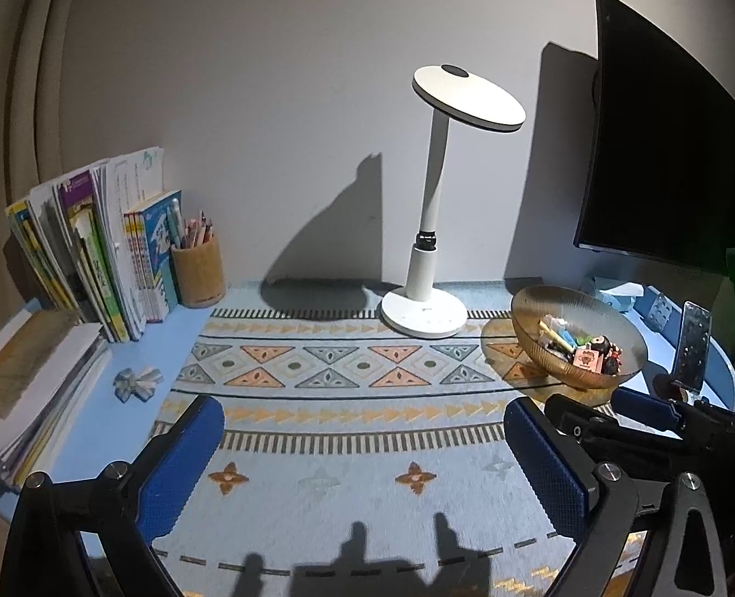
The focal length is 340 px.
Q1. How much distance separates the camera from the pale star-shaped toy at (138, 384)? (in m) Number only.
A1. 0.376

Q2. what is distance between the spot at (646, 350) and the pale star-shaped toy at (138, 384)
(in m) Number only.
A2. 0.778

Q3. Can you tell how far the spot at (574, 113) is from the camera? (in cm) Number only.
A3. 52.1

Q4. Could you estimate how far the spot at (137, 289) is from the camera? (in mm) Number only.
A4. 479

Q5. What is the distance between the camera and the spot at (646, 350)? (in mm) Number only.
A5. 413

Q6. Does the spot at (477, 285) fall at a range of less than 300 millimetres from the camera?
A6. No

